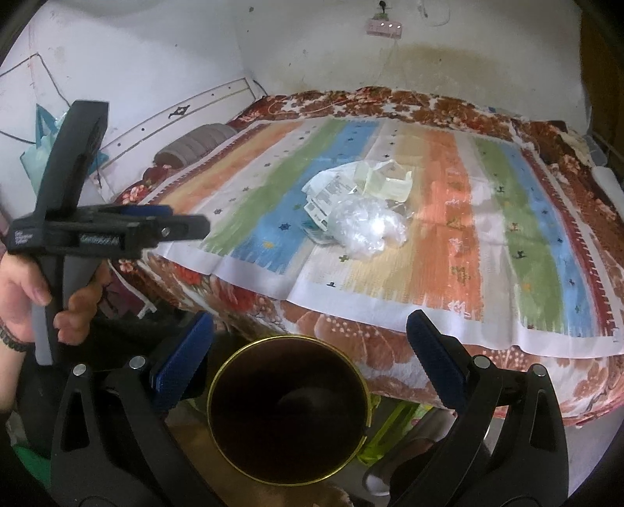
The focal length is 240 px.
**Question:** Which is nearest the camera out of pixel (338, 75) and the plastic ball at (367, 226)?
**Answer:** the plastic ball at (367, 226)

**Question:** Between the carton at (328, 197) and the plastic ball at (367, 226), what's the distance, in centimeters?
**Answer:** approximately 11.4 centimeters

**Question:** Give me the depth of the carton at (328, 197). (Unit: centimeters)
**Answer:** approximately 43.2 centimeters

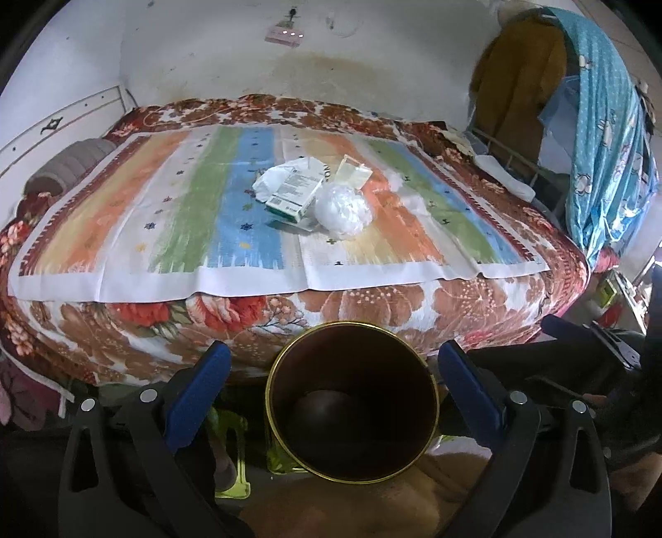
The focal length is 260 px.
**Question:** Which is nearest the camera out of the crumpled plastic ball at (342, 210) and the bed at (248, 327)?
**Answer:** the bed

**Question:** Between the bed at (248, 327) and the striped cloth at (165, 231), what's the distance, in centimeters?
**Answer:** approximately 23.1 centimeters

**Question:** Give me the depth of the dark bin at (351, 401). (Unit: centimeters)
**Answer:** approximately 52.2 centimeters

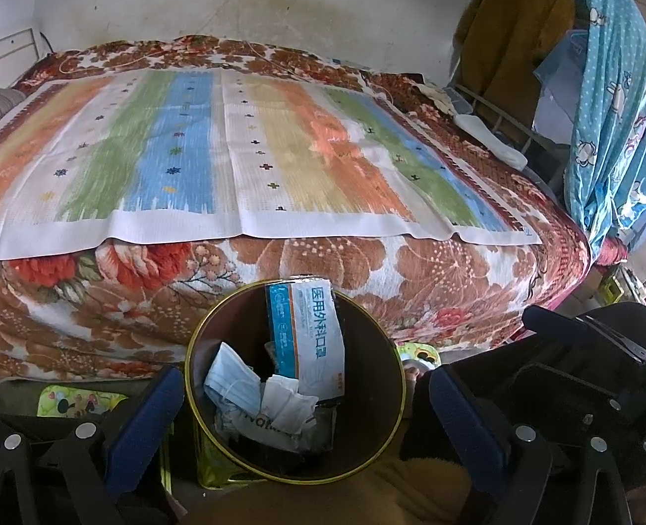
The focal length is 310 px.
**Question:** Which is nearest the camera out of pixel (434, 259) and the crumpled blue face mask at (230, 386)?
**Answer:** the crumpled blue face mask at (230, 386)

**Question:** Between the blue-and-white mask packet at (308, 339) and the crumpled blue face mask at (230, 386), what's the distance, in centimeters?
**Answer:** approximately 11.6 centimeters

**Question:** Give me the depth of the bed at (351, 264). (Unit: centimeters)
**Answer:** approximately 40.1 centimeters

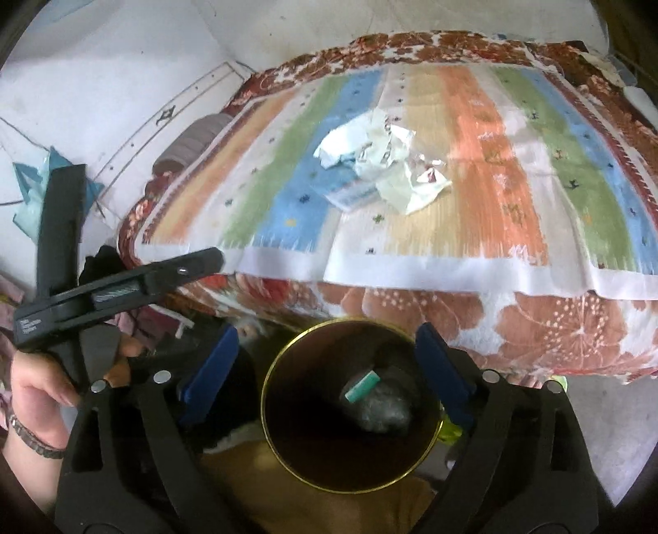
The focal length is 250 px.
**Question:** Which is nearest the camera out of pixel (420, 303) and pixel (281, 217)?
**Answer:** pixel (420, 303)

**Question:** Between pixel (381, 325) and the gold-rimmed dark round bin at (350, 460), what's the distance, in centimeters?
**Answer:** approximately 22.9 centimeters

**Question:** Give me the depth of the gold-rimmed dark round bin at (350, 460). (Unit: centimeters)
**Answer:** approximately 29.8 centimeters

